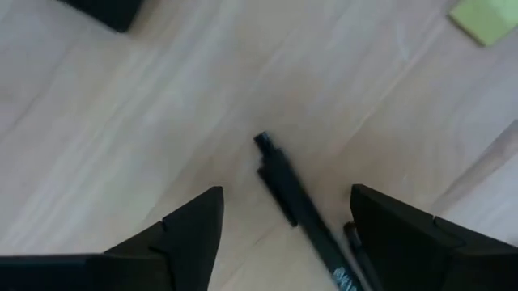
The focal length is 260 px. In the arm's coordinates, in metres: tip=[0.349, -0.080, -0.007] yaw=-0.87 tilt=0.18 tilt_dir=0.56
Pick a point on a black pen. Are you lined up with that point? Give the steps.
Black pen: pixel (303, 209)
Where the gripper would land: (285, 194)
Error right in the image ≈ 0.008 m
Error up in the image ≈ -0.005 m
Image right, in the arm's axes = (cos(yaw), sin(yaw)) = (cos(-0.87), sin(-0.87)) = (0.645, -0.764)
Image up, in the arm's axes = (-sin(yaw), cos(yaw)) = (0.764, 0.645)
Move = error right · image right + error up · image up = 0.008 · (0.645, -0.764) + (-0.005) · (0.764, 0.645) = (0.001, -0.009) m
Goal = tip + move = (0.349, -0.080) + (0.001, -0.009) = (0.350, -0.089) m
Length of the move = √(0.001² + (-0.009)²) = 0.009 m
Lined up (within 0.02 m)? 0.009 < 0.02, so yes
